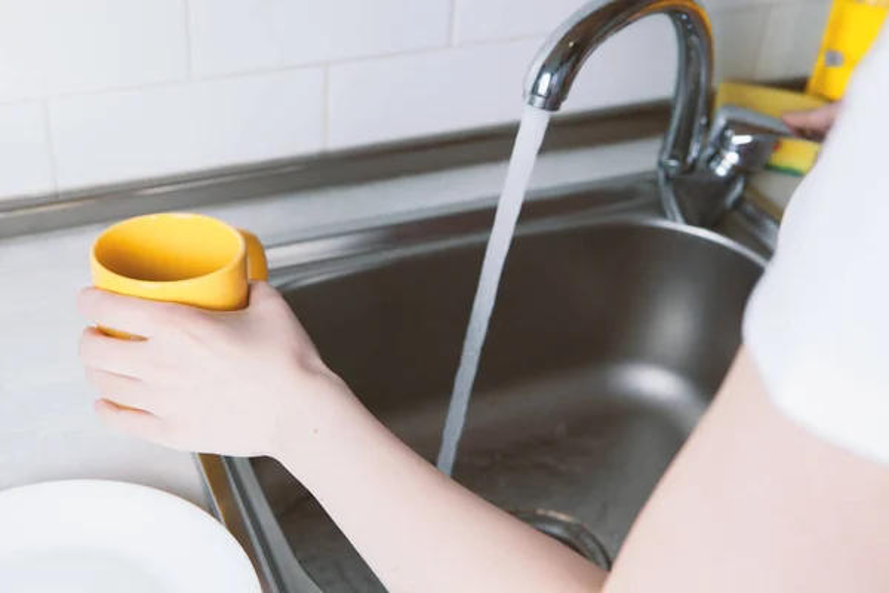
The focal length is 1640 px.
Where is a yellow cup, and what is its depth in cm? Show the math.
Location: (178, 261)
Edge pixels: (91, 257), (267, 266)
Size in pixels = √((267 − 91)² + (266 − 257)²) = 176 px
True size ≈ 10.5 cm
Distance from the camera = focal length × true size ÷ size in pixels = 1640 × 10.5 ÷ 176 = 97.8 cm
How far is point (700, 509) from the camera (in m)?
0.792
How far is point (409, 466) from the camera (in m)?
0.940
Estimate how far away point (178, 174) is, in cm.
130.7
